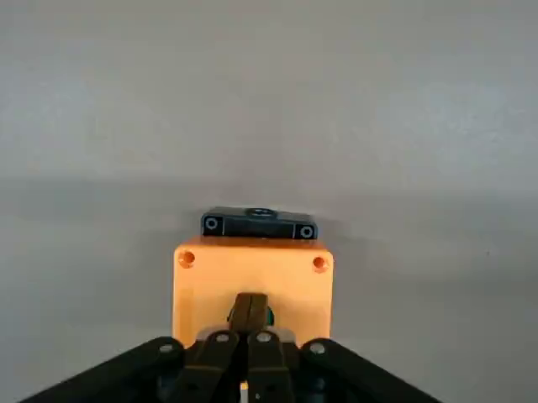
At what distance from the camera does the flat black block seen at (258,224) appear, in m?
0.193 m
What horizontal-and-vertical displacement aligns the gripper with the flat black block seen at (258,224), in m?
0.000 m right, then 0.035 m up
